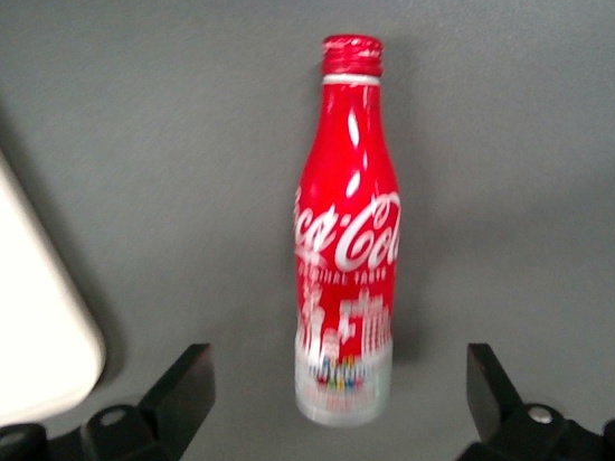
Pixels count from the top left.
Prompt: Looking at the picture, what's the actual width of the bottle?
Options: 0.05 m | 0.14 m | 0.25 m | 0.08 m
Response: 0.05 m

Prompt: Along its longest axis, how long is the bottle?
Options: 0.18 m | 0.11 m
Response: 0.18 m

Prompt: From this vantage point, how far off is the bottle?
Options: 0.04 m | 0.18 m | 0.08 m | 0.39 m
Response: 0.18 m

